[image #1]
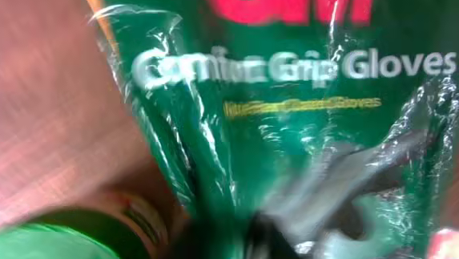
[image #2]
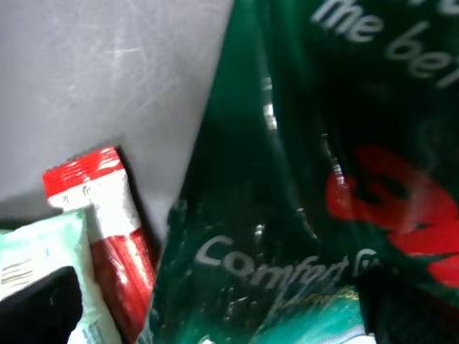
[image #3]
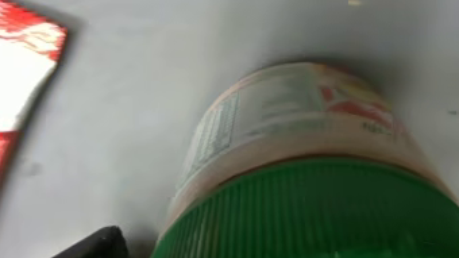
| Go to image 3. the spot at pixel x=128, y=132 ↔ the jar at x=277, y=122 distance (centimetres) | 6.9 |
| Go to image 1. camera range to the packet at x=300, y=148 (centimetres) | 17.7 |
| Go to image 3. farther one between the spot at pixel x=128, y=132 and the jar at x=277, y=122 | spot at pixel x=128, y=132 |
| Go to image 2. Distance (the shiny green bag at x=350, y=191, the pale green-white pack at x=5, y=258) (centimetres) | 12.8 |
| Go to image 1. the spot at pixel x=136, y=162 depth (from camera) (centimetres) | 17.3 |
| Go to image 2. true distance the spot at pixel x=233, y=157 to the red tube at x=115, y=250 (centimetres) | 6.1 |
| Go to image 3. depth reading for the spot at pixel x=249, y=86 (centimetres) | 12.4 |
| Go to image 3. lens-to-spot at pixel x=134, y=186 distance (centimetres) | 15.5 |
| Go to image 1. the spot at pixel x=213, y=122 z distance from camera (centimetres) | 16.6 |
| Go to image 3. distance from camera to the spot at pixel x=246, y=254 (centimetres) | 6.2 |
